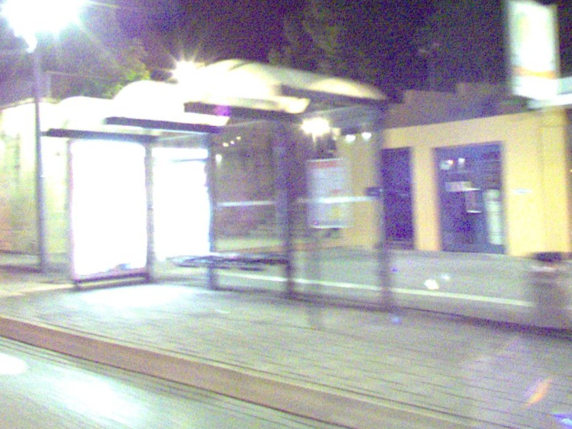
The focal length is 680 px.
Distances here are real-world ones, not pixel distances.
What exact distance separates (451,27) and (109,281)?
1405 cm

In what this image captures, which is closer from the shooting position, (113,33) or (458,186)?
(458,186)

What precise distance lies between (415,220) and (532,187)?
4768mm

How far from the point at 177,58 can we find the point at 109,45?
115 ft

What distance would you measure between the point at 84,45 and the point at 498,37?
15.9 metres

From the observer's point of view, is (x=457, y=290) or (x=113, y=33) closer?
(x=457, y=290)

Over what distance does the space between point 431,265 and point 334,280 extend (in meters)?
2.25

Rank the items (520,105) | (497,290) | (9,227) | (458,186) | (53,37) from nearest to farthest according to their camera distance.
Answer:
(497,290) → (520,105) → (458,186) → (9,227) → (53,37)

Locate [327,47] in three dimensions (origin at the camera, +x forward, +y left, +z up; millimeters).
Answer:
(26221, -1644, 6359)

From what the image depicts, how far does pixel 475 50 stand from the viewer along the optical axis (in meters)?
20.6

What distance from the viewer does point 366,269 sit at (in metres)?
12.2

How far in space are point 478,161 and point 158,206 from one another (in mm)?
8325

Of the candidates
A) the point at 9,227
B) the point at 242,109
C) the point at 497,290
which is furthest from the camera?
the point at 9,227

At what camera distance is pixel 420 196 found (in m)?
14.9

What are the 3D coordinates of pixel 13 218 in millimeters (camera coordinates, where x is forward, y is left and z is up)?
(16257, 6545, -98)

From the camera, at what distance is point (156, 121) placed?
358 inches

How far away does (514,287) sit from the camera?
9582 mm

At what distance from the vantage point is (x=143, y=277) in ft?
35.7

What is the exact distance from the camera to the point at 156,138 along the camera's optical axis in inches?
434

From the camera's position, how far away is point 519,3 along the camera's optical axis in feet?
20.8

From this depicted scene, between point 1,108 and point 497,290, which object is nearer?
point 497,290

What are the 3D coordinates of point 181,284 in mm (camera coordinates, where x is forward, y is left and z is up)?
(10584, 1617, -1044)

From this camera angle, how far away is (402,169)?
1730cm
